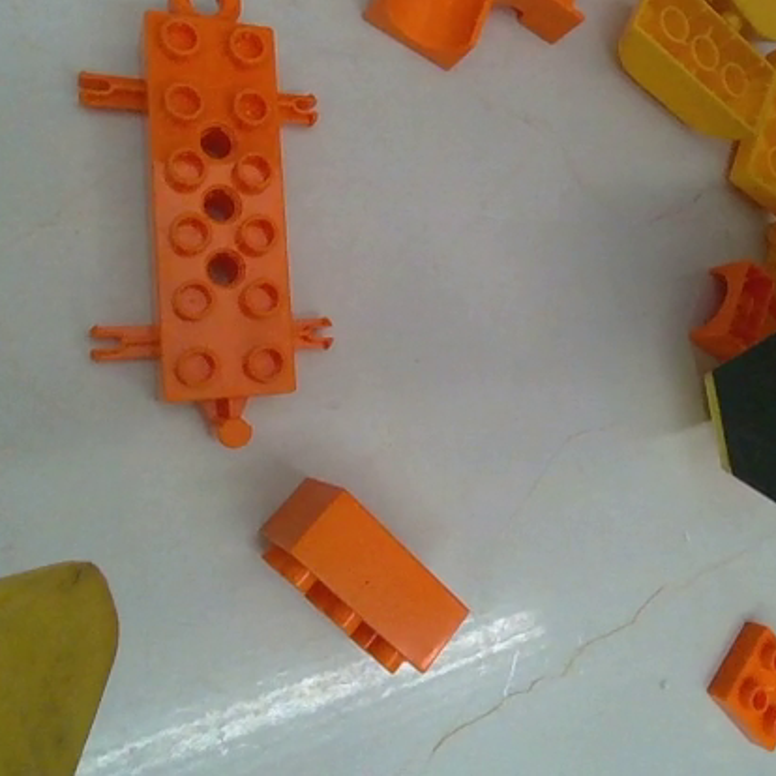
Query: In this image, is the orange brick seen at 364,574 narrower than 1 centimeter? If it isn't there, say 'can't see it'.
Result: no
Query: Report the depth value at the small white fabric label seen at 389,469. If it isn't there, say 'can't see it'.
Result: can't see it
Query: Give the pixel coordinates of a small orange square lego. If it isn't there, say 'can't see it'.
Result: 760,685
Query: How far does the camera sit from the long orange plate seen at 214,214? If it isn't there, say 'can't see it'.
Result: ~18.6 centimeters
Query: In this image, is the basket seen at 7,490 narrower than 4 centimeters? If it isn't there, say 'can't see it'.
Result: can't see it
